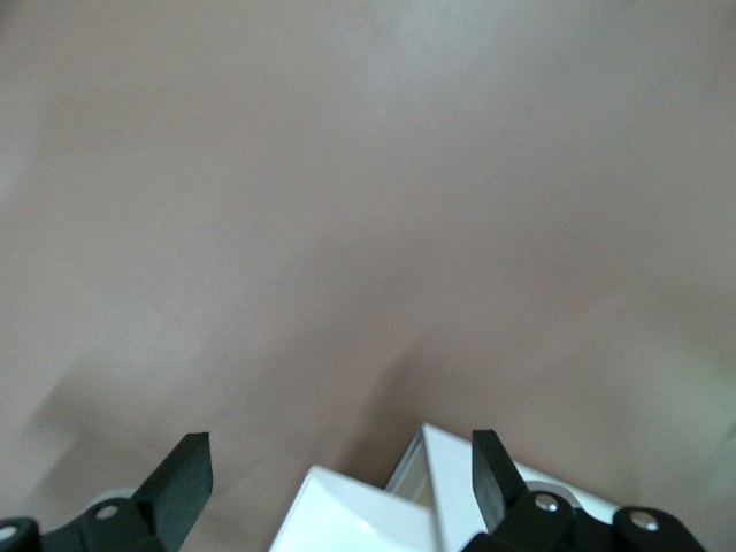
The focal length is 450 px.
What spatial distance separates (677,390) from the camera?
22.44 inches

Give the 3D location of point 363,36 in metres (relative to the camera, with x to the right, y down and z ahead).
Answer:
(-0.007, -0.253, 0.463)

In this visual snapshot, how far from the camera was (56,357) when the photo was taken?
0.563m

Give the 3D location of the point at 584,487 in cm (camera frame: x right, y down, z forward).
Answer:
(29.5, 28.8, 60.8)

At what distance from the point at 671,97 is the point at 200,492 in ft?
1.864

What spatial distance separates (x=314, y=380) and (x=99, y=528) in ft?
1.560

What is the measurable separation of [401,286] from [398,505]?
0.772 ft

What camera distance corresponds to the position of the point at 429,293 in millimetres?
536

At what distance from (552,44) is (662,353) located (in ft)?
1.297

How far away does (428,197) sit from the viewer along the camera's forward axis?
1.661 feet

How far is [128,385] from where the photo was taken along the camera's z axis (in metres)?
0.572

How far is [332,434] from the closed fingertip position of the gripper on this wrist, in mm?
450

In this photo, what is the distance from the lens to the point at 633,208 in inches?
19.94

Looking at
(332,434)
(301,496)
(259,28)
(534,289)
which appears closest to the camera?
(301,496)

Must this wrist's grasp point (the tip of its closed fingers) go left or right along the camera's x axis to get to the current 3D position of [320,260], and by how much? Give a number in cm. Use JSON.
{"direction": "left", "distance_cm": 4.9}

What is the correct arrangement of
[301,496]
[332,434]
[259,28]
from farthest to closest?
1. [332,434]
2. [259,28]
3. [301,496]

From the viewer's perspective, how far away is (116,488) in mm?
614

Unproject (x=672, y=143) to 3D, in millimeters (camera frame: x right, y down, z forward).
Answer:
(333, -149, 487)

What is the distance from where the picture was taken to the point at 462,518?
0.429m

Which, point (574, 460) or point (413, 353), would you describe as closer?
point (413, 353)

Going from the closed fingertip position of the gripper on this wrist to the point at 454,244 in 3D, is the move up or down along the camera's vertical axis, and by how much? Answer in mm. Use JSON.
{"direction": "up", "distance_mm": 99}

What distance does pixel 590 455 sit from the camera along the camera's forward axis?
1.950ft

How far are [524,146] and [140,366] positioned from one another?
1.759 ft

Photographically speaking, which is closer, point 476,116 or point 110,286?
point 476,116

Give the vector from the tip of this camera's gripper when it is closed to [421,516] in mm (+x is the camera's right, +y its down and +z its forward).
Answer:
(61, 178, 275)

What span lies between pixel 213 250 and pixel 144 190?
0.101m

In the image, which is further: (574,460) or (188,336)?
(574,460)
